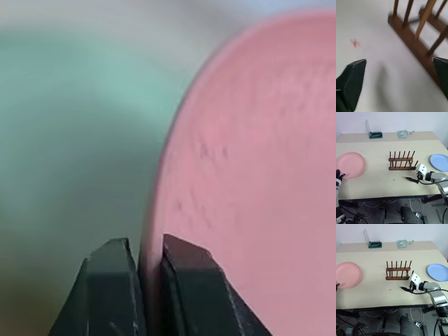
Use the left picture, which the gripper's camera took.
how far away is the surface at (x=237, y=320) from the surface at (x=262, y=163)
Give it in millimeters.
Straight line: 79mm.
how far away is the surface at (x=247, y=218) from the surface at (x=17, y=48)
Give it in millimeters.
Straight line: 184mm.
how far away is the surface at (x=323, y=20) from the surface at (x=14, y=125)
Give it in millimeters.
Straight line: 127mm.
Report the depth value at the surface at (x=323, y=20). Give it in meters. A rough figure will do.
Around 0.16m.
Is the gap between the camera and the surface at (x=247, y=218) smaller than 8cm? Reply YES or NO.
NO.
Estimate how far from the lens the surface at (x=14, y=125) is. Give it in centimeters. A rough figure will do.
The depth is 22cm.
